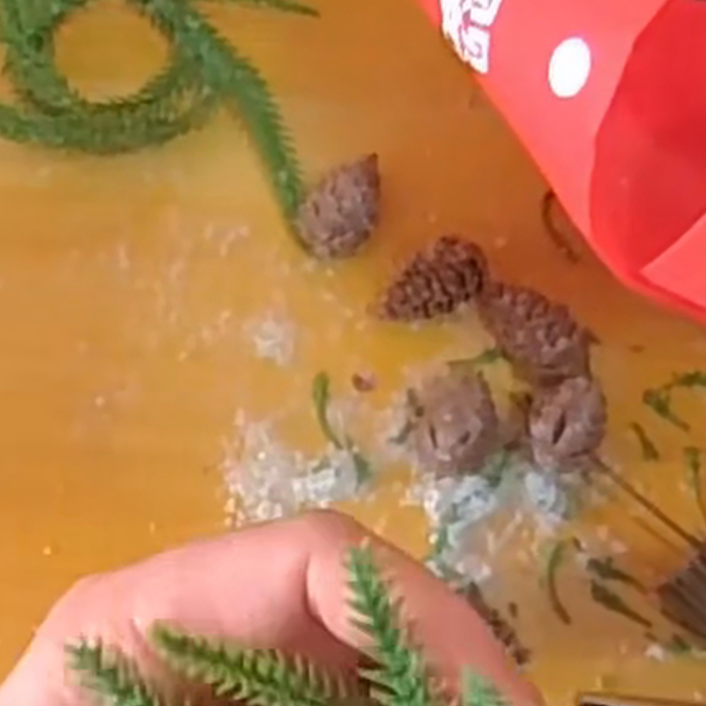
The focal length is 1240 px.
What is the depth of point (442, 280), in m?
0.379
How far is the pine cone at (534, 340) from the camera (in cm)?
38.4
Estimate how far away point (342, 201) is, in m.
0.385
